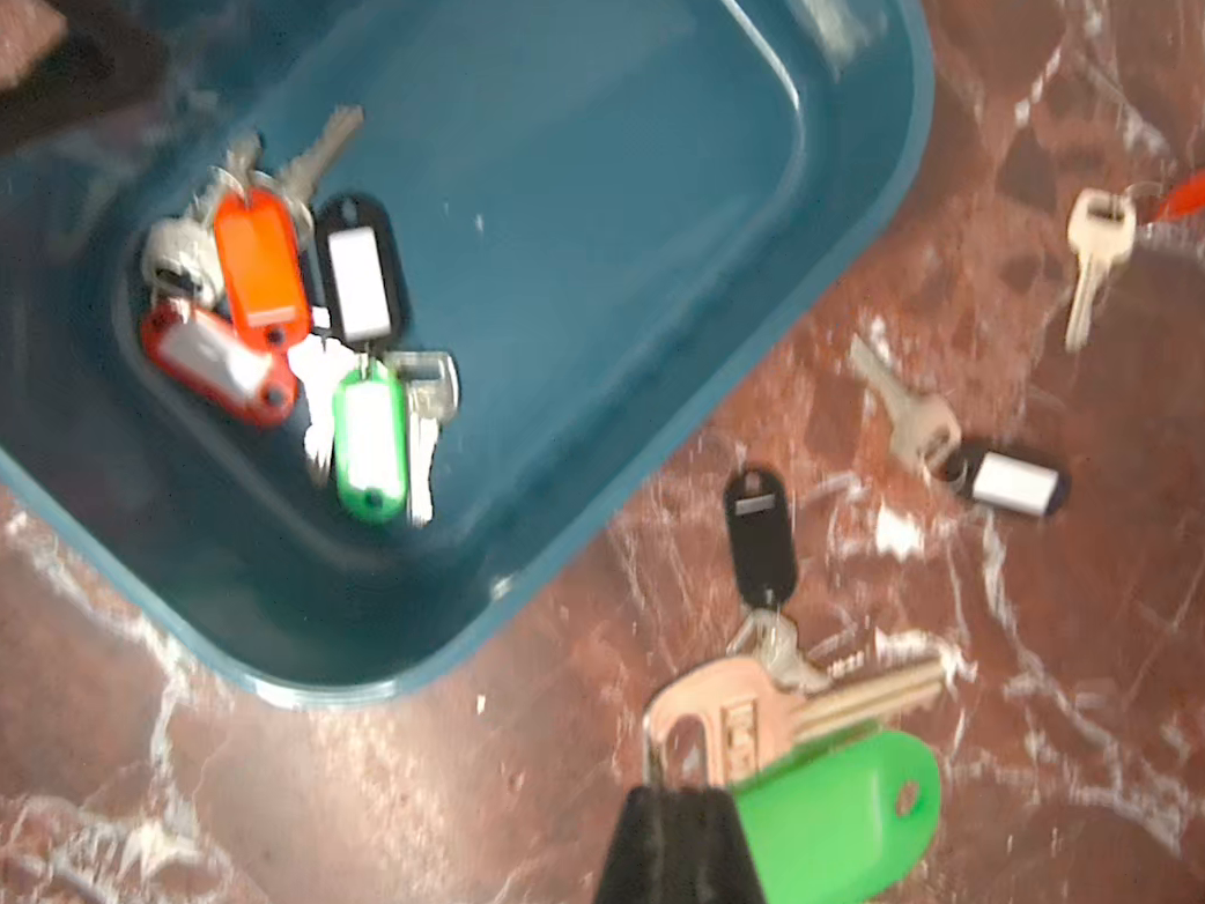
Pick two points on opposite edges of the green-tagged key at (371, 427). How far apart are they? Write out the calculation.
Real span: about 5.0 cm
Endpoints: (371, 360), (371, 523)
Span in pixels = 523 - 360 = 163 px
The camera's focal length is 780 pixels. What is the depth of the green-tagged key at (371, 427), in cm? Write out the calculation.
Distance from the camera = focal length * real span / span in pixels = 780 * 5.0 / 163 = 23.9 cm
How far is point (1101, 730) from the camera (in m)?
0.303
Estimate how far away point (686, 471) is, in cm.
27.3
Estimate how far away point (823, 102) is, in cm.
26.5
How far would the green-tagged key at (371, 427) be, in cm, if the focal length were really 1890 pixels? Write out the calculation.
Distance from the camera = focal length * real span / span in pixels = 1890 * 5.0 / 163 = 58.0 cm
